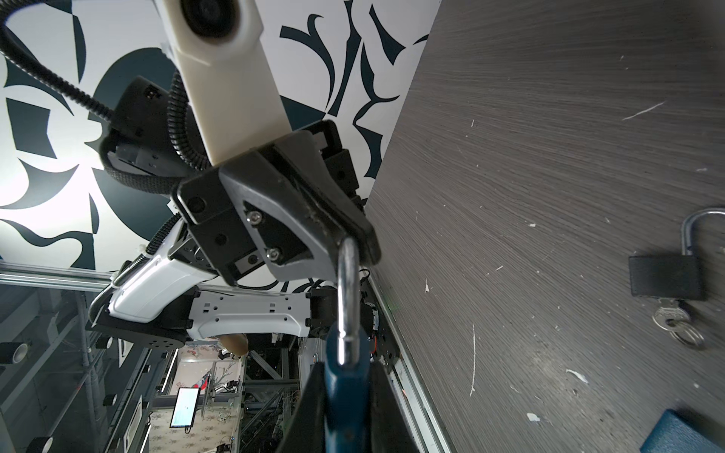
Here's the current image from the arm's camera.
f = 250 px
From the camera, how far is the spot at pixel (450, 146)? 416 mm
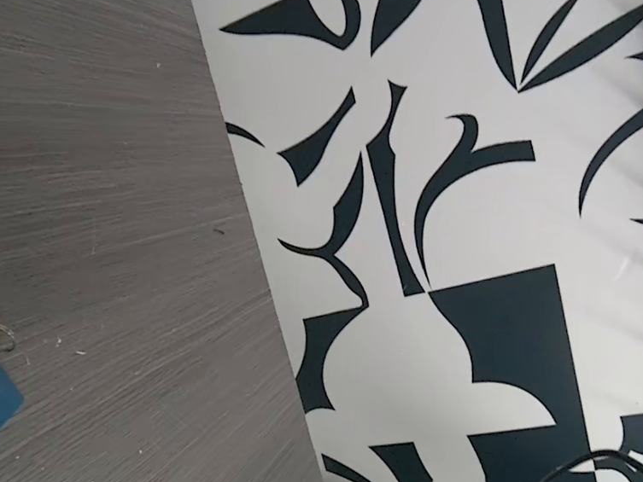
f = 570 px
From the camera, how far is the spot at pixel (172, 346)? 458 mm
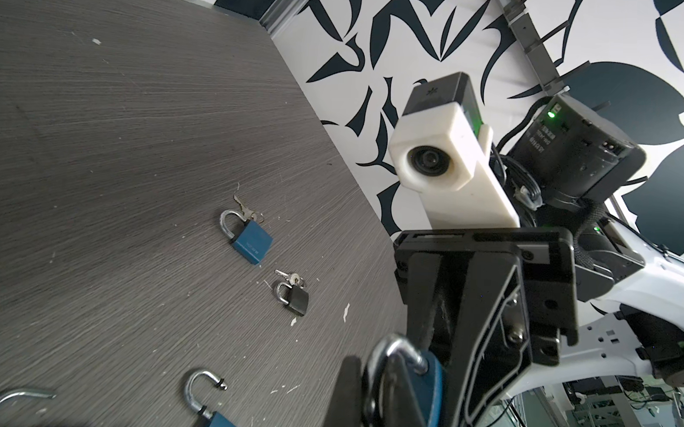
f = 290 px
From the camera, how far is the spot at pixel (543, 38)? 498 mm
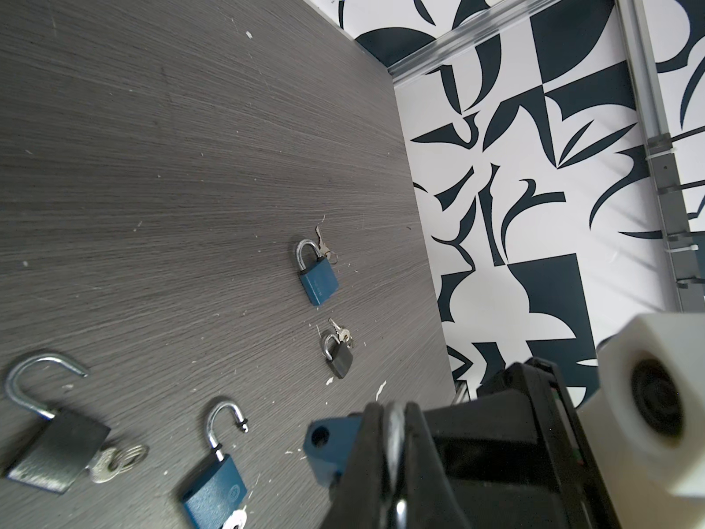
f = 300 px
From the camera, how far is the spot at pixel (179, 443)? 239 mm
